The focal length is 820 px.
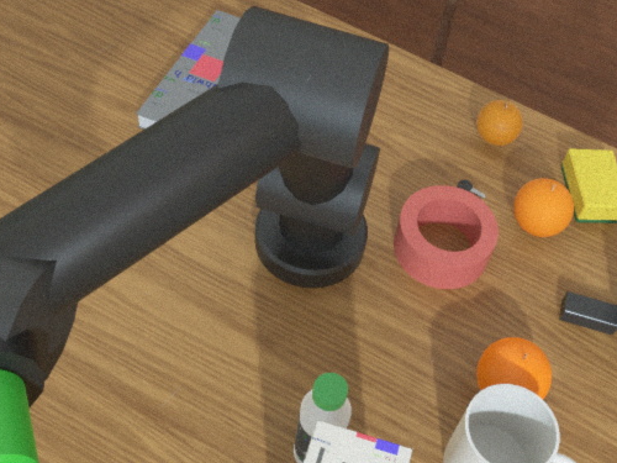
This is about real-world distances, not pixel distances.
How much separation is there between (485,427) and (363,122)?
398 mm

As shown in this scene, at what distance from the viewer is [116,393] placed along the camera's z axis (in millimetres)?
836

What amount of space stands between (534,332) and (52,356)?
54.6 centimetres

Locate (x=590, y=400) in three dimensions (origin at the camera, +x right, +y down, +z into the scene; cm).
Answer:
(30.5, 18.3, 86.6)

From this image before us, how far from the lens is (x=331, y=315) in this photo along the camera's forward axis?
0.906 meters

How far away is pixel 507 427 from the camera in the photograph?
0.826 m

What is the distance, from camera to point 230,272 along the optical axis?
36.58 inches

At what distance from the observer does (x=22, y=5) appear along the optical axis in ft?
3.805

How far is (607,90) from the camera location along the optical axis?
2.086 m

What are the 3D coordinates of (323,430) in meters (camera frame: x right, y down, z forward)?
(0.012, 0.149, 0.617)

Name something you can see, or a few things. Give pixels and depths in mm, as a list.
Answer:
- sponge (595,187): 999 mm
- mug (509,446): 825 mm
- box (590,312): 906 mm

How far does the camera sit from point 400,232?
0.929 meters

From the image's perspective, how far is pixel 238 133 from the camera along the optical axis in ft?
1.876

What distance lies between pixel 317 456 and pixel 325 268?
0.320 m

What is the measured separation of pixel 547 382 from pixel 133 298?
445 millimetres
